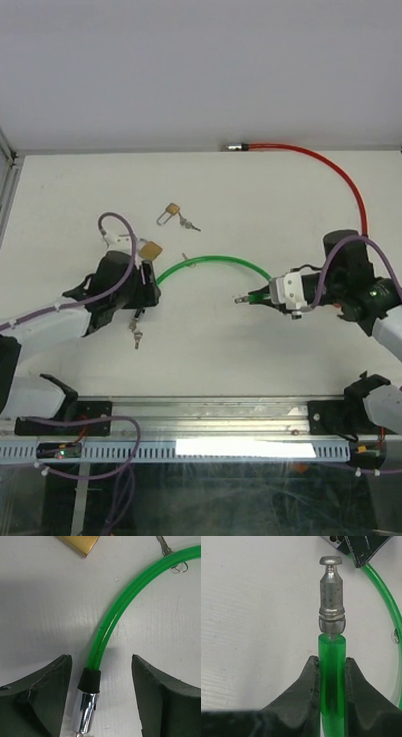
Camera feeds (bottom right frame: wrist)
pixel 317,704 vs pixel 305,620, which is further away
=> pixel 305,620
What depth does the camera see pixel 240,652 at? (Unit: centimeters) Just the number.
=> 31.4
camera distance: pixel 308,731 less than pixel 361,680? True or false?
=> True
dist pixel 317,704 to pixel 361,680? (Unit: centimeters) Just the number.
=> 2.4
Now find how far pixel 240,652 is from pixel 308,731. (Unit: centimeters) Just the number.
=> 25.6
